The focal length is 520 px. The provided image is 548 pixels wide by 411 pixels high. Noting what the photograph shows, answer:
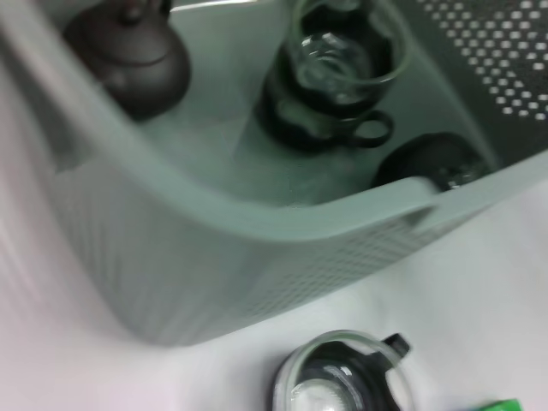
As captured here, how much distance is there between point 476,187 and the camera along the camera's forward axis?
0.19 meters

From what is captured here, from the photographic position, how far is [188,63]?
33.9 centimetres

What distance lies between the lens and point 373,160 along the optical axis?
38.9 centimetres

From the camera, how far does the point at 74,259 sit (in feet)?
0.95

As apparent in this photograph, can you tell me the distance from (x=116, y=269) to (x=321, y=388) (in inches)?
5.64

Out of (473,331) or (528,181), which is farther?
(473,331)

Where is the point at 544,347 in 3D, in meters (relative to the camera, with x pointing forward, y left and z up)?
(0.366, -0.191, -0.096)

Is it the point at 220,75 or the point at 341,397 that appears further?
the point at 220,75

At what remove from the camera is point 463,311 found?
357mm

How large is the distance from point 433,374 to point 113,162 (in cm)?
26.9

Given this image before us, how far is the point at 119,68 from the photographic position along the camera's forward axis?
30.6cm

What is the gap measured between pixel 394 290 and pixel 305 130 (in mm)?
122

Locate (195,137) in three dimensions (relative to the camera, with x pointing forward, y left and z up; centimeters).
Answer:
(35.0, 4.9, 4.8)

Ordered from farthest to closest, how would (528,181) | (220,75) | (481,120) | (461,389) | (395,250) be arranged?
(481,120)
(220,75)
(461,389)
(395,250)
(528,181)

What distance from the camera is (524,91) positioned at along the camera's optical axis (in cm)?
39.7

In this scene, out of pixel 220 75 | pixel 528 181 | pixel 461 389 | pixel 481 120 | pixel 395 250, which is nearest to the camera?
pixel 528 181

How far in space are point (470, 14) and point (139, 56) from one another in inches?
10.51

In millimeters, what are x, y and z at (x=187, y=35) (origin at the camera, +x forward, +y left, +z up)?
(385, 59, 127)

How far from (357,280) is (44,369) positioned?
0.590ft

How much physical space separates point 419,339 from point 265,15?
0.27 metres

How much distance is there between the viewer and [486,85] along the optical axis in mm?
421

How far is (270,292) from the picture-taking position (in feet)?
0.68

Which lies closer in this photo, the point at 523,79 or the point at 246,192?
the point at 246,192
